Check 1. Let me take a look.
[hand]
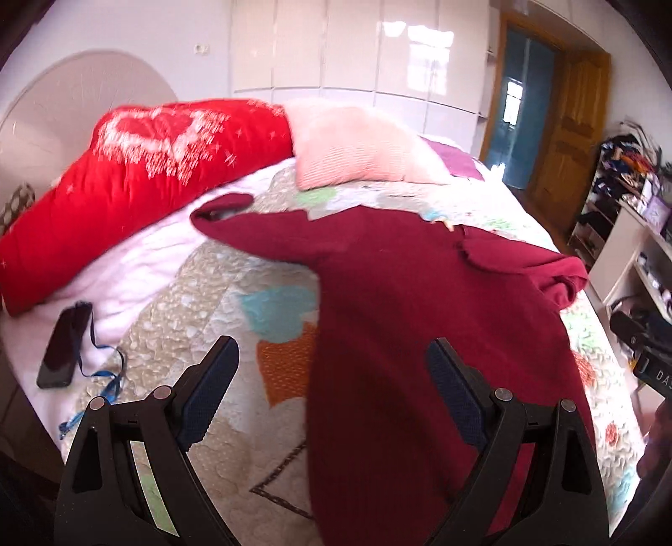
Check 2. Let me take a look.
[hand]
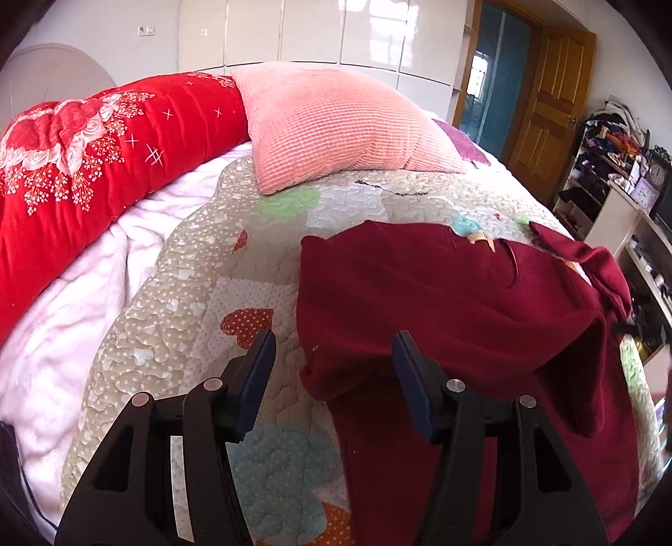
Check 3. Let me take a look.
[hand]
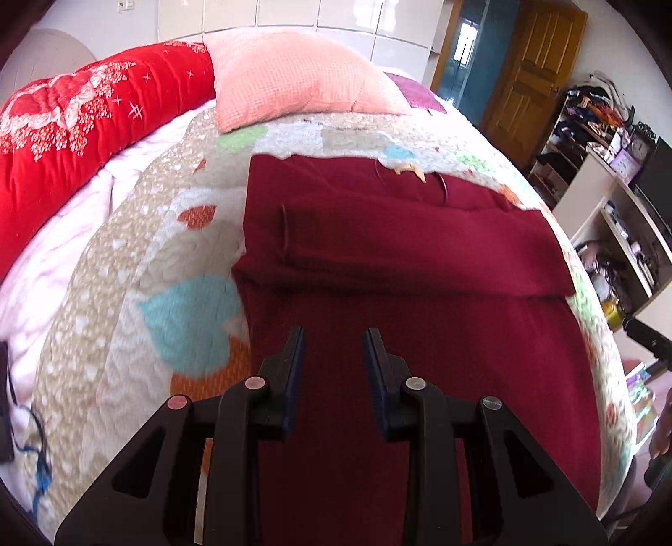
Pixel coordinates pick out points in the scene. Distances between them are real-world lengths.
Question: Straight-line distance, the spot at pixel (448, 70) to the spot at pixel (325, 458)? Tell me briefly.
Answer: Around 3248 mm.

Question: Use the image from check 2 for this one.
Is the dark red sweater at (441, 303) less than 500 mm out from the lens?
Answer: Yes.

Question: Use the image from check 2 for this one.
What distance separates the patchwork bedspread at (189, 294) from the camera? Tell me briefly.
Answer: Around 211 mm.

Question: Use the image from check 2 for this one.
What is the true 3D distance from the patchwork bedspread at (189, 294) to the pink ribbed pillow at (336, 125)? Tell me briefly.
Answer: My estimate is 281 mm.

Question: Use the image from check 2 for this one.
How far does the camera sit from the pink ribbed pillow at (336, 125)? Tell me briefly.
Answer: Roughly 314 mm.

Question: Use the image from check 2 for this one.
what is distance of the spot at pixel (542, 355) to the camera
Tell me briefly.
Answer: The camera is 174 mm from the spot at pixel (542, 355).

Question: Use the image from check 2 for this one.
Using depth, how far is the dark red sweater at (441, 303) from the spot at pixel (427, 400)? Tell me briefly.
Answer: 162 mm or so.

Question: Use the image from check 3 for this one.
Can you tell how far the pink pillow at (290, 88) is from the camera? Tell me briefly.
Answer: About 341 mm.

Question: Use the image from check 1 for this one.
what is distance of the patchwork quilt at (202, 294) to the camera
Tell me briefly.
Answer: 295 mm or so.

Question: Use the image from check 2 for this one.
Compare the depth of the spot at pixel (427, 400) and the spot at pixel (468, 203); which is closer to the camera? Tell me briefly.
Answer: The closer one is the spot at pixel (427, 400).

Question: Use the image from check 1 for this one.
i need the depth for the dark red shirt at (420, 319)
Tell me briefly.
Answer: 279 mm from the camera.

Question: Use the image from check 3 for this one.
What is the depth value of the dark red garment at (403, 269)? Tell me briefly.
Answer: Roughly 198 mm from the viewpoint.

